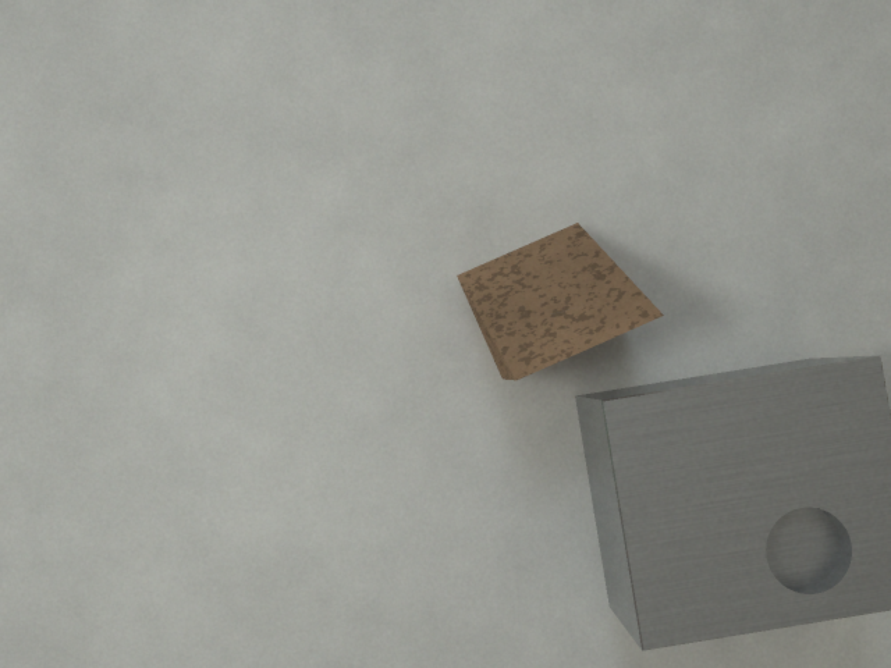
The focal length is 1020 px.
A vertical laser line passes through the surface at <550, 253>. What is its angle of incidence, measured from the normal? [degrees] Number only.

58

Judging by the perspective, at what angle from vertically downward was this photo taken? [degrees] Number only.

2

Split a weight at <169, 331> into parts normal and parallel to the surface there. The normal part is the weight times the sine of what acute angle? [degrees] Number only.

90

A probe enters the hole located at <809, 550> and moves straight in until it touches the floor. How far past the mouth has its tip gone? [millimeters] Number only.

9

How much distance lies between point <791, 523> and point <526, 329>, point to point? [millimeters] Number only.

103

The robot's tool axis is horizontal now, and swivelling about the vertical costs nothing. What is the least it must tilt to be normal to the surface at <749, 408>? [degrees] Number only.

90

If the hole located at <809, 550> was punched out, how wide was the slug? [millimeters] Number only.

26

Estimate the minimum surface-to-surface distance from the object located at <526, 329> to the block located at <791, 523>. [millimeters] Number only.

16

